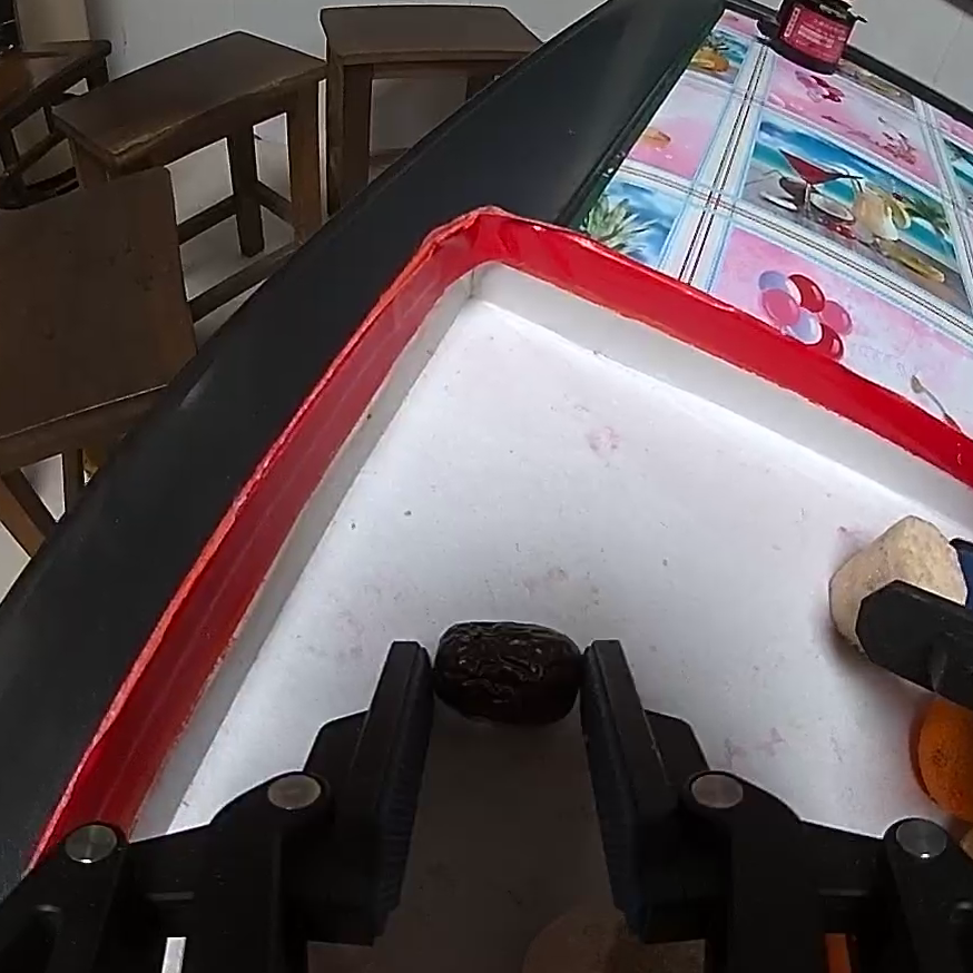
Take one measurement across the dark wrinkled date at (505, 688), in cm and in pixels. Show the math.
Real size ≈ 1.9 cm
Edge pixels: (503, 725), (511, 623)
Size in pixels = √((511 - 503)² + (725 - 623)²) = 102 px
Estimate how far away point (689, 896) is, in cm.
6.6
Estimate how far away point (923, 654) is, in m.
0.12
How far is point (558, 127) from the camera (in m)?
0.28
